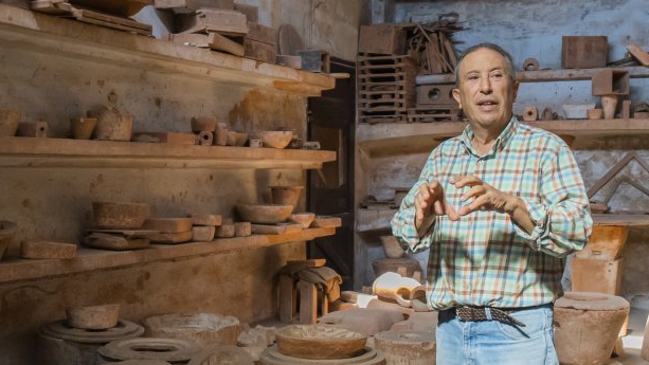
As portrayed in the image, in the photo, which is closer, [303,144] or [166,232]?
[166,232]

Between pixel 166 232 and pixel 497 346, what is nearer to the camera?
pixel 497 346

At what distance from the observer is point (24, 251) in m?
5.44

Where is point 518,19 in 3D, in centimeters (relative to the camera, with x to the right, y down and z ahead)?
(274, -231, 1152)

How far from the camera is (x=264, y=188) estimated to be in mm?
8535

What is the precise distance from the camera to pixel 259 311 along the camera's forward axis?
844 cm

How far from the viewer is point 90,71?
643 centimetres

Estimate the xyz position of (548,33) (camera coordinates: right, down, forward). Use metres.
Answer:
(3.13, -2.08, 11.35)

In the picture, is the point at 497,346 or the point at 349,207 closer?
the point at 497,346

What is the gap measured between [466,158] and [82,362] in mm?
3542

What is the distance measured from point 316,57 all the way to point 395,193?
337cm

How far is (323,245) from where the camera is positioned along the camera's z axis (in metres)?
10.4

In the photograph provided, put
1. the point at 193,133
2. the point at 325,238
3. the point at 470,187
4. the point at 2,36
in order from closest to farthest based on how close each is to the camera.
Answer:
the point at 470,187 → the point at 2,36 → the point at 193,133 → the point at 325,238

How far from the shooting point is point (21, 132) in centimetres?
543

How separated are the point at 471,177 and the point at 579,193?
408 millimetres

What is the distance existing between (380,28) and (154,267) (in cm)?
524

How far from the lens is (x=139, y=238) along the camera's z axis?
6.11 meters

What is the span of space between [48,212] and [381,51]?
587 centimetres

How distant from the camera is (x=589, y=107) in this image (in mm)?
10109

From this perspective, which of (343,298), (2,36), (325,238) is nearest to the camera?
(2,36)

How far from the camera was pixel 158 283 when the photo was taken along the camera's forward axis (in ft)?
23.3

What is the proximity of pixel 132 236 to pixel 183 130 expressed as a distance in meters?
1.57

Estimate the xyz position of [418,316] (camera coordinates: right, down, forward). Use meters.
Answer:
(0.85, 1.21, 7.49)
